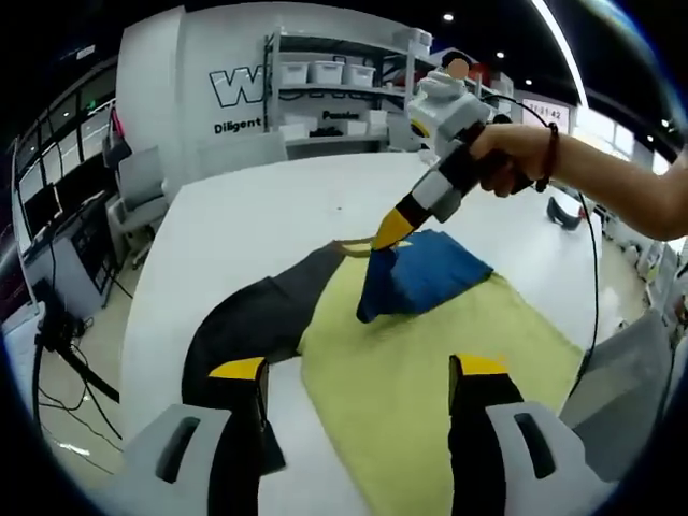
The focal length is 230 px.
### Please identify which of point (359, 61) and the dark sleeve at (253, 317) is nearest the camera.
The dark sleeve at (253, 317)

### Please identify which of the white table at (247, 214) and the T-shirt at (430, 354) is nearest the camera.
The T-shirt

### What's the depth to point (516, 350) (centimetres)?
~23.0 cm

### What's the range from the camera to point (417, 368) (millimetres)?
~226 mm

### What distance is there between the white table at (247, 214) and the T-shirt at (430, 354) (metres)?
~0.496 m

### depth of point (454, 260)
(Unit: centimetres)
~38.1 cm

